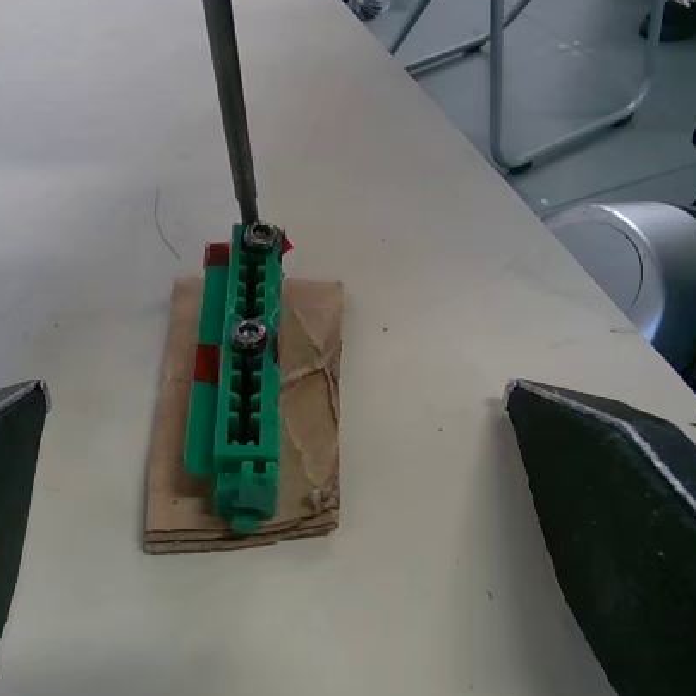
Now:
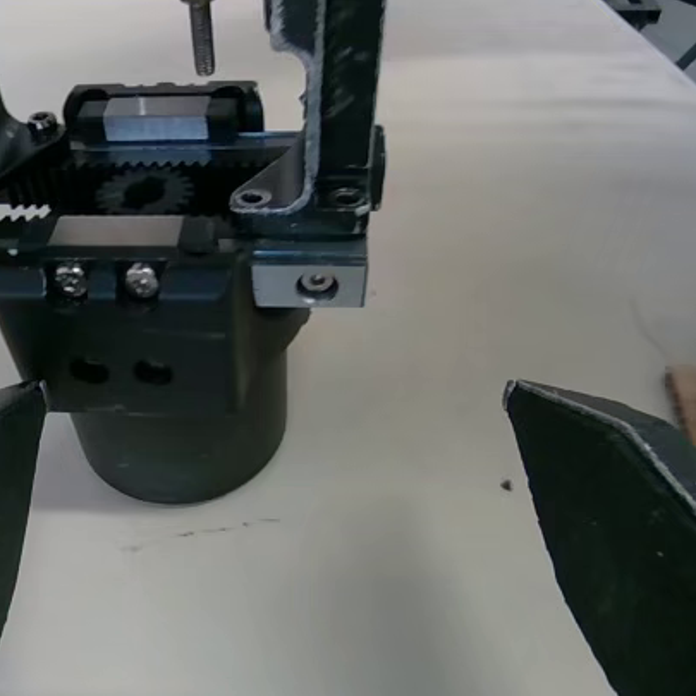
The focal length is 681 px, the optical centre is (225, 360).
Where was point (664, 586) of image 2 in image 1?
on the gripper
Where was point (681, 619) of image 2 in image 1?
on the gripper
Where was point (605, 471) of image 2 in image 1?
on the gripper
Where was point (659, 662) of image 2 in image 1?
on the gripper
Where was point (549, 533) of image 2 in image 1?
on the gripper
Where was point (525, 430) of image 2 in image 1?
on the gripper
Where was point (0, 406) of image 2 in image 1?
on the gripper
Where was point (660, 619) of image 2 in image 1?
on the gripper
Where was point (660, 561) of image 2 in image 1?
on the gripper
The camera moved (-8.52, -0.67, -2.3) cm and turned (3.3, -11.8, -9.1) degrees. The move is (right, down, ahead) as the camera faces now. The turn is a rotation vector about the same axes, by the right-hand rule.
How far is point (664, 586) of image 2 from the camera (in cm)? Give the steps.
In image 1: it moves with the camera, so can't triangulate
Depth by eye ≈ 6.7 cm
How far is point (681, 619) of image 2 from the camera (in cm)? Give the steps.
In image 1: it moves with the camera, so can't triangulate
Depth by eye ≈ 6.5 cm
